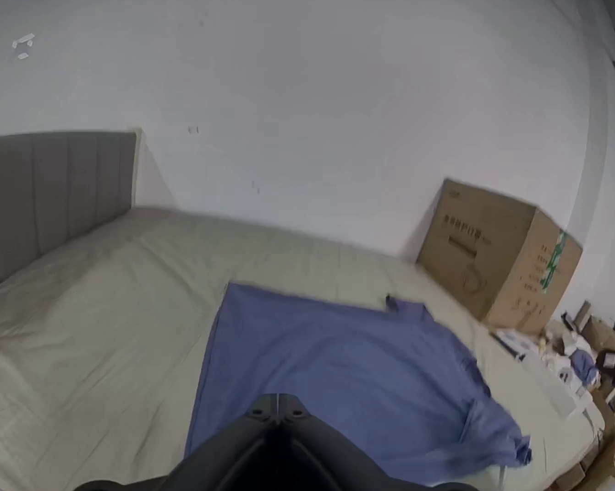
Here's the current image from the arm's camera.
> What's the distance from my viewpoint to the point at <156, 273>?
A) 22 inches
B) 12 inches
A
> Estimate the distance that separates the point at <71, 366> and the point at <473, 459>.
A) 58 inches
B) 127 inches
C) 27 inches
C
> Which one's further back, the point at <71, 366> or the point at <442, 420>?
A) the point at <442, 420>
B) the point at <71, 366>
A
> Now find how far the point at <428, 244> is from the point at <140, 295>.
A) 27 inches
B) 52 inches
C) 14 inches
D) 99 inches
B
> Is the point at <473, 459> more remote from the camera than the point at <300, 180>?
A) No
B) Yes
A
> i need the depth for the point at <428, 244>
A) 21 inches
B) 82 inches
C) 52 inches
D) 33 inches
C
> Estimate how far from the lens the point at <140, 295> is.
A) 9 inches
B) 18 inches
C) 4 inches
D) 2 inches
B
